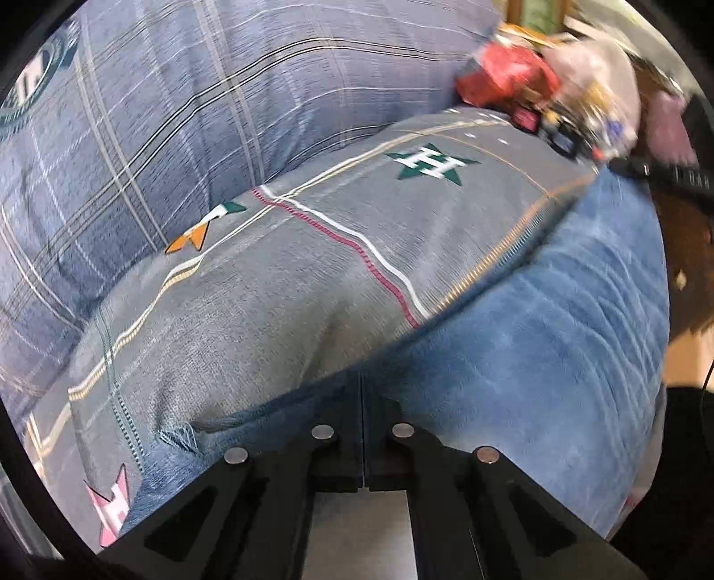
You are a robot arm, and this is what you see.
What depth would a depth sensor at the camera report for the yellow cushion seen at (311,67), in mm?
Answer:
yellow cushion not visible
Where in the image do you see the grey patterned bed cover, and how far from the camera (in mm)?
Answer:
(276,312), 179 mm
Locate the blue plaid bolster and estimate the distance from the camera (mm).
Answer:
(200,102), 195 mm
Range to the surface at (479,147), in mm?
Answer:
301 mm
